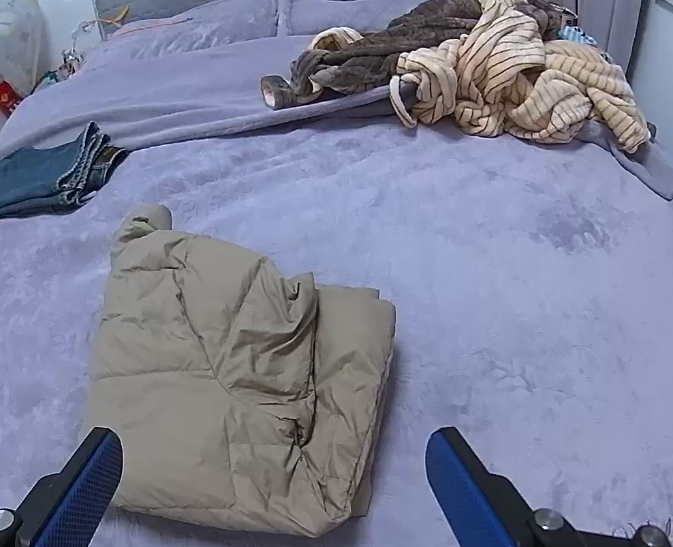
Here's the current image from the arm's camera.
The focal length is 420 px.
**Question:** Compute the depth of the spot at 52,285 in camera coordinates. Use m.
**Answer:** 0.537 m

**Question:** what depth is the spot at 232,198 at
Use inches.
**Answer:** 25.6 in

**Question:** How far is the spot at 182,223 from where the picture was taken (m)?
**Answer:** 0.618 m

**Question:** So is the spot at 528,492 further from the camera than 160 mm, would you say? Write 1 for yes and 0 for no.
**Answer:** 1

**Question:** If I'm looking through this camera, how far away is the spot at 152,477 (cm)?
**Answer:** 28.4 cm

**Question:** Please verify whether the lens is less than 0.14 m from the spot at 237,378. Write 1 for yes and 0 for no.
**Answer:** 0

